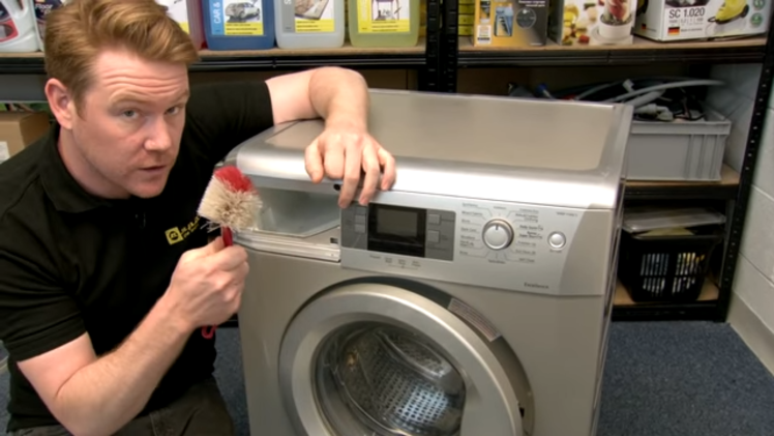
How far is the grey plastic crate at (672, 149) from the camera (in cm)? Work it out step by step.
Edge pixels: (628, 144), (725, 144)
Physical span ≈ 27.7 cm
Span in pixels = 725 - 628 = 97 px
Focal length ≈ 740 px
Distance from the camera = focal length * physical span / span in pixels = 740 * 27.7 / 97 = 211.3 cm
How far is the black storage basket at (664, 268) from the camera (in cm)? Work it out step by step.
Edge pixels: (620, 239), (722, 239)
Physical span ≈ 30.3 cm
Span in pixels = 722 - 620 = 102 px
Distance from the camera = focal length * physical span / span in pixels = 740 * 30.3 / 102 = 219.8 cm
